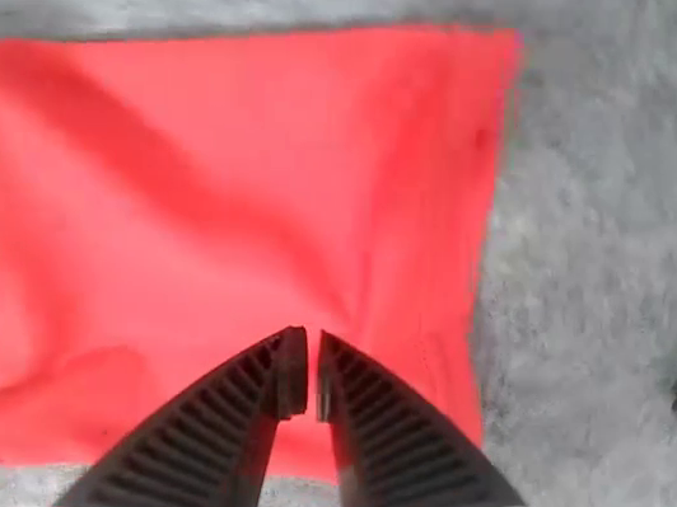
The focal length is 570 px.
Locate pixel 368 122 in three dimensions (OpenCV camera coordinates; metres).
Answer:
(0.009, -0.038, 0.167)

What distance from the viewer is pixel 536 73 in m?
0.159

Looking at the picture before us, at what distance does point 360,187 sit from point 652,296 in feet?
0.335

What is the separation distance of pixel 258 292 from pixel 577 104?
11.2 cm

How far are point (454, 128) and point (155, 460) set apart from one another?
0.389 feet

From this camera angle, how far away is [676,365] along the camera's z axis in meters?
0.197

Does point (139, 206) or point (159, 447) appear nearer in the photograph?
point (159, 447)

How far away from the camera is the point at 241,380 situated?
112mm

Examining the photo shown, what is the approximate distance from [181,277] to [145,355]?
34 millimetres

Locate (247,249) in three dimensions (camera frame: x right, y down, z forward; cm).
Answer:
(-2.9, -0.1, 18.3)

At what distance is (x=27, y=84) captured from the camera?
0.164 metres

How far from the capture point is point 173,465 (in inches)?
3.47

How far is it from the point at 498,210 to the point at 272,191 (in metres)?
0.070

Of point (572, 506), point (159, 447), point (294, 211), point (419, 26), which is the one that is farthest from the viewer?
point (572, 506)

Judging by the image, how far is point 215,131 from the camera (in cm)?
16.9

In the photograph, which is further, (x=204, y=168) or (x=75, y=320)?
(x=75, y=320)

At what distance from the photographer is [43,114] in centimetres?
16.8

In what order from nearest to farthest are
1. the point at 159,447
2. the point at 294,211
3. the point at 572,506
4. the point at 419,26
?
the point at 159,447 → the point at 419,26 → the point at 294,211 → the point at 572,506

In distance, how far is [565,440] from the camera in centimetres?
21.0

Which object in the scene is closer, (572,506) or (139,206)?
(139,206)

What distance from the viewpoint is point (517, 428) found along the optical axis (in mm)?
208

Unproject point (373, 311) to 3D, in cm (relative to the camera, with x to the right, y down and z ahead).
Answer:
(1.1, 1.9, 18.6)

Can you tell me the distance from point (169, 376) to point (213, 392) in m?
0.105
